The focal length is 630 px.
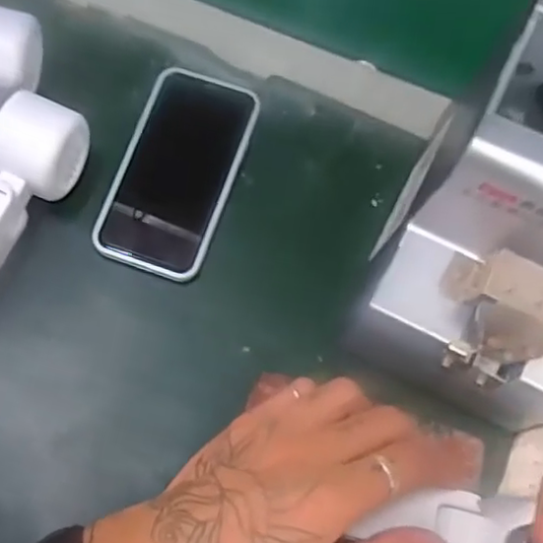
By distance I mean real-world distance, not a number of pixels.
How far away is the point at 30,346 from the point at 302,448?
19.0cm

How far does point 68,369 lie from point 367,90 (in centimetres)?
29.4

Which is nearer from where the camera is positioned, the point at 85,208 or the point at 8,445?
the point at 8,445

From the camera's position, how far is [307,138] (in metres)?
0.45

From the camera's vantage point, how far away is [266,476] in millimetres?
287

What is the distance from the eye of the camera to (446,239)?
0.35m

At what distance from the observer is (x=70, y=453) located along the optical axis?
36.7 centimetres

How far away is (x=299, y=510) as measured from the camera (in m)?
0.27

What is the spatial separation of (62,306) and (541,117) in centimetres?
30.0

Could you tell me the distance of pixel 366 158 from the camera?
0.46 metres

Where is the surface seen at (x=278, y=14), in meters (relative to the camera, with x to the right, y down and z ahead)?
(0.000, -0.455, 1.240)

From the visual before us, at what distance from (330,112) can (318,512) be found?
283mm

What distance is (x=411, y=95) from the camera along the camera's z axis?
501mm

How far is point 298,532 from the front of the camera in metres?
0.27

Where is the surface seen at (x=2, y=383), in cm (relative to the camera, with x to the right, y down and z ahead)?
(-17.0, 7.1, 36.9)

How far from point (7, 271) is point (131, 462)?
0.483 feet

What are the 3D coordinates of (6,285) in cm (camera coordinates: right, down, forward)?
(-17.1, 0.9, 38.4)

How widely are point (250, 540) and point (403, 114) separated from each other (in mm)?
337

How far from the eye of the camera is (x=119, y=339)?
0.39m
